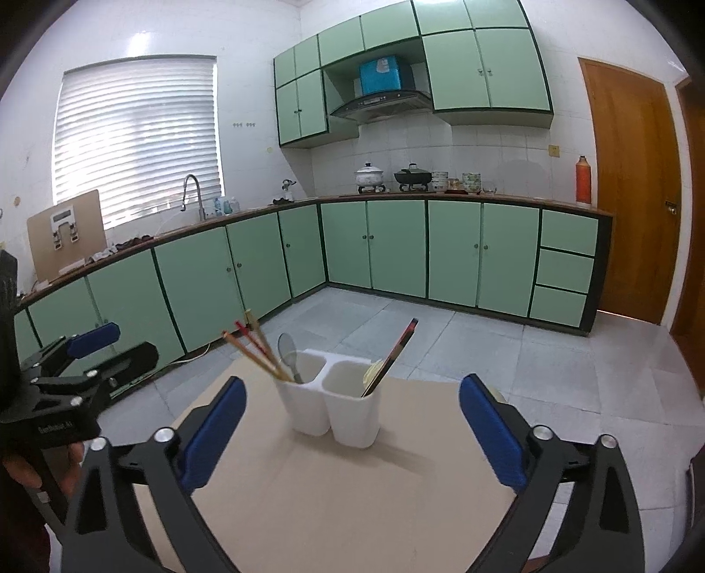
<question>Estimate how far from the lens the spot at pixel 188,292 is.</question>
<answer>1.39 m.</answer>
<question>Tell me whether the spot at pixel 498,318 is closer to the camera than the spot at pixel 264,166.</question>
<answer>Yes.</answer>
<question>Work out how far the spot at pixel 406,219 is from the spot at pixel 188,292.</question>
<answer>1.46 m.</answer>
